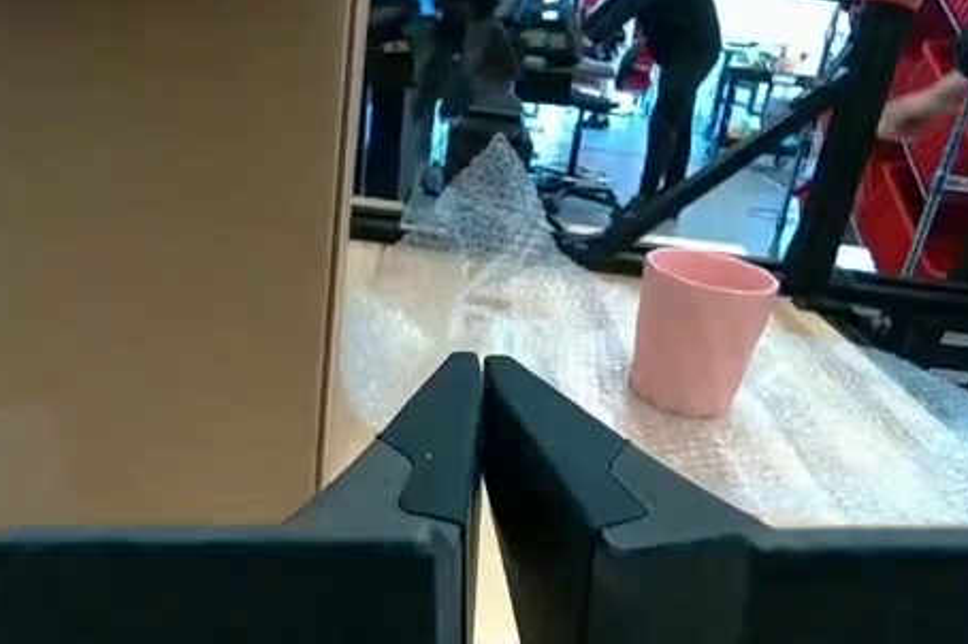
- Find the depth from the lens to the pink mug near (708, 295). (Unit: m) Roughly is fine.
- 0.46m
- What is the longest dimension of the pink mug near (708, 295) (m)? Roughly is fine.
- 0.12m
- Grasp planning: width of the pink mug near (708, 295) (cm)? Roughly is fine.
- 8cm
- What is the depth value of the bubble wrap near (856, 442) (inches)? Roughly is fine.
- 19in
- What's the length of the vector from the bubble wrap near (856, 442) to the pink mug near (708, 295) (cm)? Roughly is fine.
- 15cm
